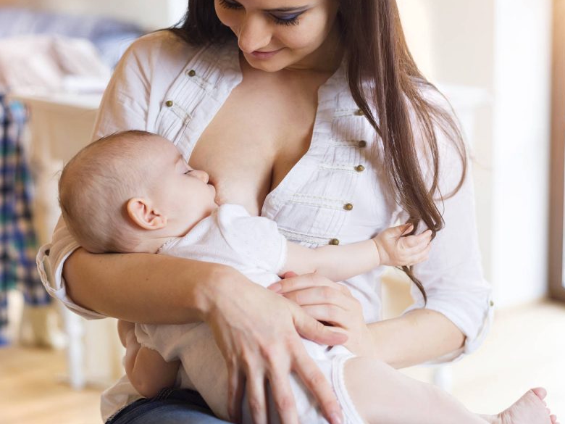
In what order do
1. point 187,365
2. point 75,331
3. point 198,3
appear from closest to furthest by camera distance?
point 187,365 → point 198,3 → point 75,331

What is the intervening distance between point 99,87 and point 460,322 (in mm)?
1853

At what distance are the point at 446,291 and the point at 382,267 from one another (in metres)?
0.10

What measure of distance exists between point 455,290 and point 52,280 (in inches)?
24.0

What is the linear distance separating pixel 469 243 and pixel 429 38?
2.05 metres

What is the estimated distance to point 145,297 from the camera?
3.56 feet

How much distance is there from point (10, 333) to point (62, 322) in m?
0.60

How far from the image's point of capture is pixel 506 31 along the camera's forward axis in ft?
10.0

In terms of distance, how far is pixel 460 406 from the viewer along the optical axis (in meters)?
1.05

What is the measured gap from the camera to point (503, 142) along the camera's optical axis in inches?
124

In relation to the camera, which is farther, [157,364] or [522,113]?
[522,113]

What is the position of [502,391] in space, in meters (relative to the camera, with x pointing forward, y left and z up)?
(2.68, -0.69, -0.56)

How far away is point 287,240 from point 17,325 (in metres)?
2.62

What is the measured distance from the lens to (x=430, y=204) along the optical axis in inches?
47.1

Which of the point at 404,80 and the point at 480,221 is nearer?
the point at 404,80

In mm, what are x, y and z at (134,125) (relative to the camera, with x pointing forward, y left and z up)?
(1280, 222, 129)

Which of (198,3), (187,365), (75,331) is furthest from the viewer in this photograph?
(75,331)

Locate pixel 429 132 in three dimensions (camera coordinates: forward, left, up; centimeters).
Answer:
(123, -21, 11)

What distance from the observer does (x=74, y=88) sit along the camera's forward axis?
280cm

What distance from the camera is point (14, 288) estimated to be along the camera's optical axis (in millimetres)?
2927

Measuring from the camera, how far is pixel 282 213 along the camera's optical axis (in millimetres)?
1225

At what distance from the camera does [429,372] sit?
2496 mm

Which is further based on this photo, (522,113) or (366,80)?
(522,113)
